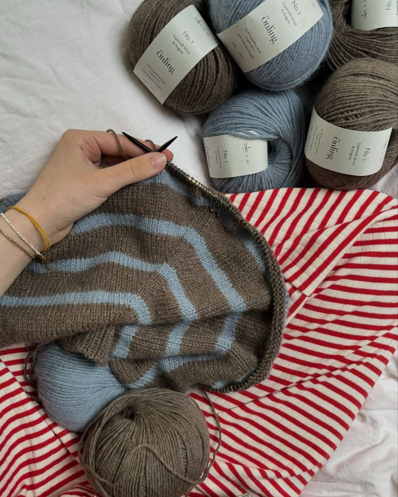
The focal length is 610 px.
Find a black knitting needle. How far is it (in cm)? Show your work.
Position in the image: (145, 146)
Edge pixels: (121, 133), (168, 146)
Apparent span = sqrt((168 - 121)^2 + (146 - 133)^2) = 49 px
Physical span: about 4.1 cm
Depth = focal length * physical span / apparent span = 610 * 4.1 / 49 = 51.0 cm
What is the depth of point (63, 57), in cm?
52.2
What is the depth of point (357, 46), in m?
0.521
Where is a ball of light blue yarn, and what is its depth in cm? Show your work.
Position in the image: (268, 127)
Edge pixels: (252, 89), (277, 187)
Apparent span = sqrt((277 - 252)^2 + (187 - 89)^2) = 101 px
Physical span: about 9.0 cm
Depth = focal length * physical span / apparent span = 610 * 9.0 / 101 = 54.4 cm
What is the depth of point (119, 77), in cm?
54.2
